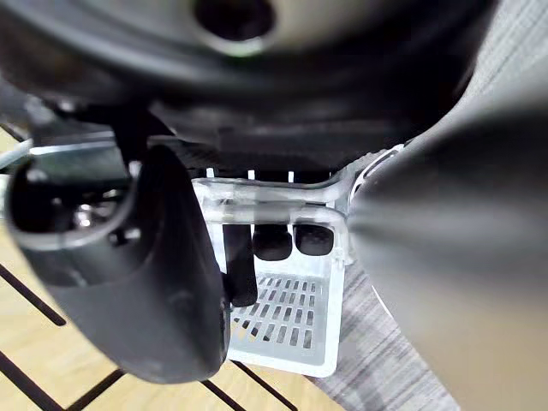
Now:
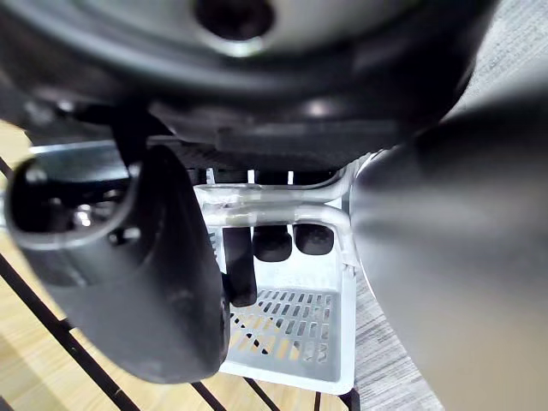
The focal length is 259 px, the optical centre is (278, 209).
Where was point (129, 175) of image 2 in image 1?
moved
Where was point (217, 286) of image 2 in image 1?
on the gripper
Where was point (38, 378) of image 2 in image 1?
out of view
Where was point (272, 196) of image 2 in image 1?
moved
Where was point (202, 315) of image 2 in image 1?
on the gripper
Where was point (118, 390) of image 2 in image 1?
out of view
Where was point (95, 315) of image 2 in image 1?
on the gripper
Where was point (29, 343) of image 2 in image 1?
out of view
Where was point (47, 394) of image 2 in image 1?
out of view
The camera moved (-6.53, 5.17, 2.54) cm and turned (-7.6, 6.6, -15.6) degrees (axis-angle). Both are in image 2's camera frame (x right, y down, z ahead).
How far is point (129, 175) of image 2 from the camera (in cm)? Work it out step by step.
Same point in image 1: it moved, so can't triangulate
Depth ≈ 5.6 cm
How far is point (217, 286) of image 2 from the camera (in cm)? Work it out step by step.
Same point in image 1: it moves with the camera, so can't triangulate
Depth ≈ 8.7 cm
